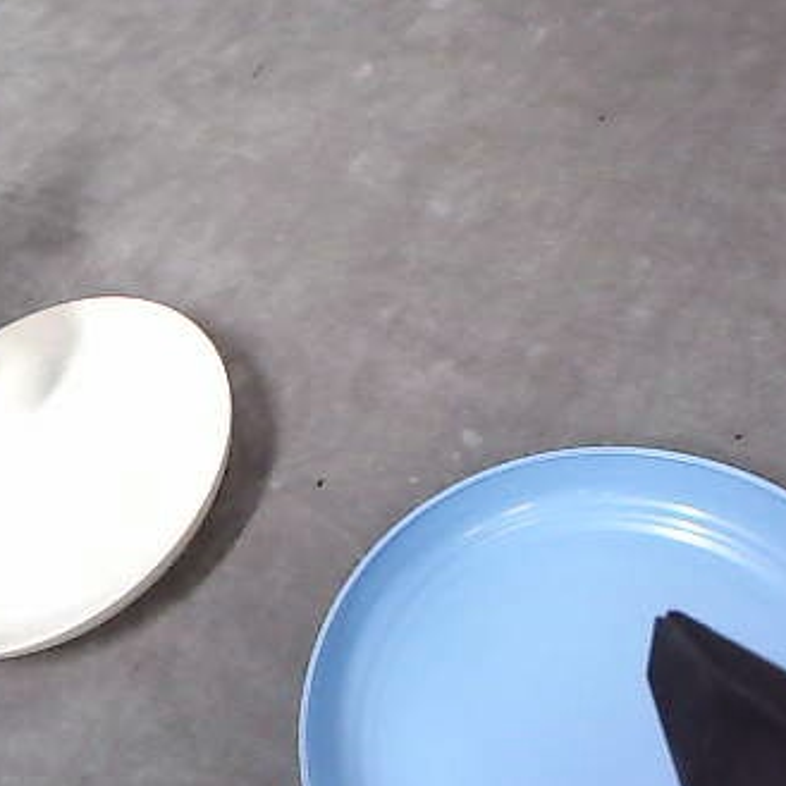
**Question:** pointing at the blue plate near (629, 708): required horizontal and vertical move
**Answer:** 12.5 cm right; 15.7 cm down

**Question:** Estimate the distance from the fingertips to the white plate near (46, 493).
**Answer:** 40.6 cm

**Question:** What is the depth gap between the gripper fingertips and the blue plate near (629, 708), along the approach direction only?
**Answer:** 19.4 cm

